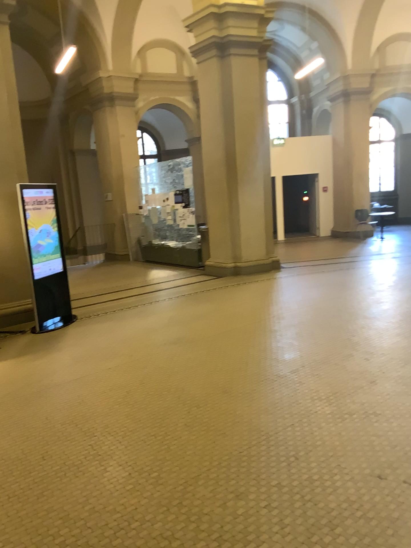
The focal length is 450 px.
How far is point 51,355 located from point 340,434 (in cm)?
307

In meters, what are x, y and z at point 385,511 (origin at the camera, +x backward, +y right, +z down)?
(-2.13, 0.85, 1.15)

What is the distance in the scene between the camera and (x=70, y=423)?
319 cm

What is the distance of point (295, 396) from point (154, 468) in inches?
49.5

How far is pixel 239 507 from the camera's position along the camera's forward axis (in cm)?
222

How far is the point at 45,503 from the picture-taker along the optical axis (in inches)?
92.8

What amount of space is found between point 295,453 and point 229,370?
1383 mm

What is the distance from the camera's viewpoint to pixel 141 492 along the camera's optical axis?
238 centimetres

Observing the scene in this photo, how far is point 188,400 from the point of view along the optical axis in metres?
3.44

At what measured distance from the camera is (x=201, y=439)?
2.87 meters

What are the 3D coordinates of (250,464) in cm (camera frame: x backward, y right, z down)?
(-256, 26, 111)

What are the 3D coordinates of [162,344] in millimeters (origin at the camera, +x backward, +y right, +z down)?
(-4785, -443, 811)

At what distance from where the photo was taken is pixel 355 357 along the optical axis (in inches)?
158

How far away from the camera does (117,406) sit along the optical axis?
11.2 ft

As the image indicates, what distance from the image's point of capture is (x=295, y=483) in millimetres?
2371
